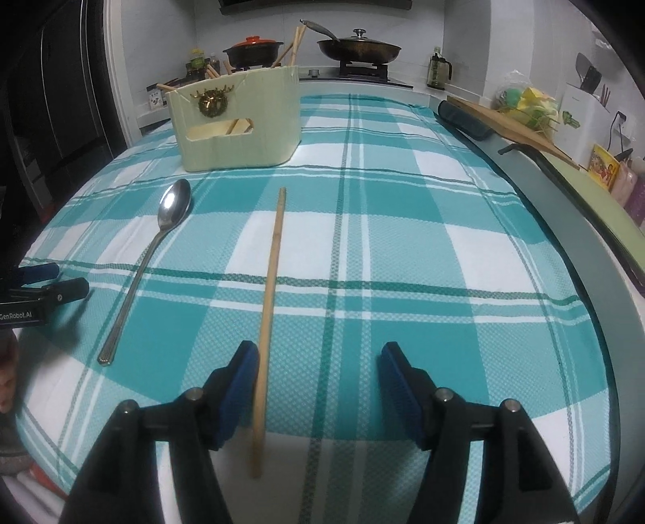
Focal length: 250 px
[request] In this picture, how far from the camera is the holder at (238, 121) in mm?
[reply] Roughly 247 mm
[request] Need depth of point (250, 358) from the camera. I need it in mm.
[reply] Roughly 106 mm
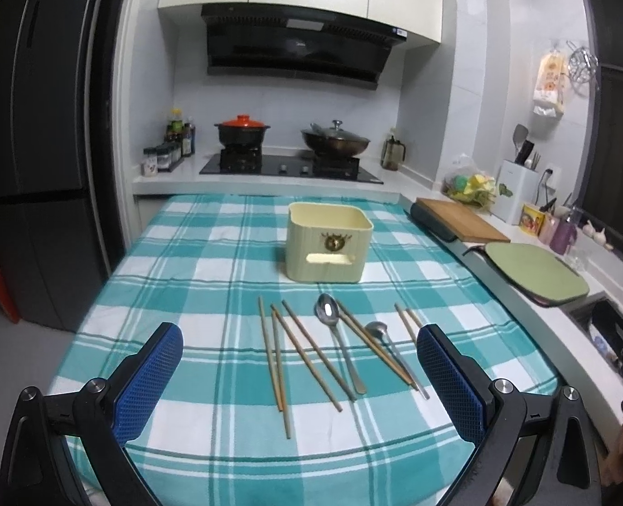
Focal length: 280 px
[request] In this picture, how far from the camera is the cream utensil holder at (328, 243) in mm?
[reply] Roughly 520 mm
[request] Need depth of the red-lidded pot at (243, 130) from the camera. I need it in mm.
[reply] Roughly 1044 mm
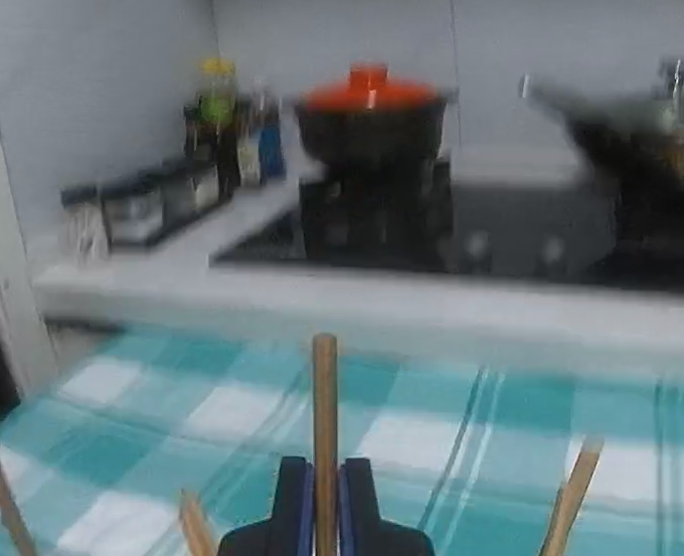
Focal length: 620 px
[request] In this picture, how far from the camera is point (562, 306) in mm?
[reply] Roughly 586 mm
[request] Need depth of point (25, 67) from the camera. I need it in mm.
[reply] Roughly 740 mm
